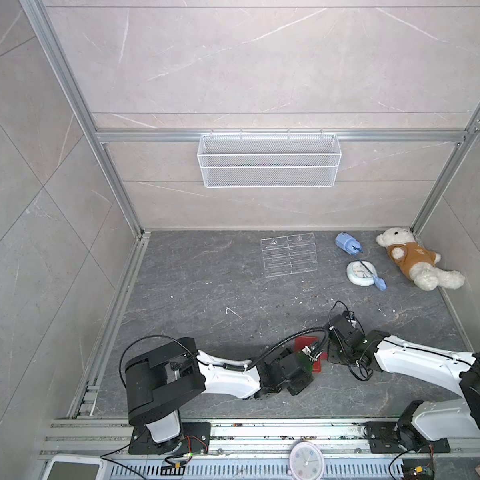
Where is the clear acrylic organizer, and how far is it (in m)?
(293, 254), 1.101 m
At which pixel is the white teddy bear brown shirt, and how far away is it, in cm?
(421, 265), 101.1 cm
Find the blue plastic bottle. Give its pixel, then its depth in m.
(349, 243), 1.105 m
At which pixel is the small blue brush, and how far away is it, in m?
(379, 282), 1.011 m
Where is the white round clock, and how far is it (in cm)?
(307, 460), 70.2 cm
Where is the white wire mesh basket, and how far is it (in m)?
(224, 165), 0.956 m
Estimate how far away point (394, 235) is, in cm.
111.1
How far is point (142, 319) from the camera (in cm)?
97.2
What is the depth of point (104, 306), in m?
1.034
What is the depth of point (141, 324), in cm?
96.5
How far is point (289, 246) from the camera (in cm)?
108.6
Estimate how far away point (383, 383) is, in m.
0.847
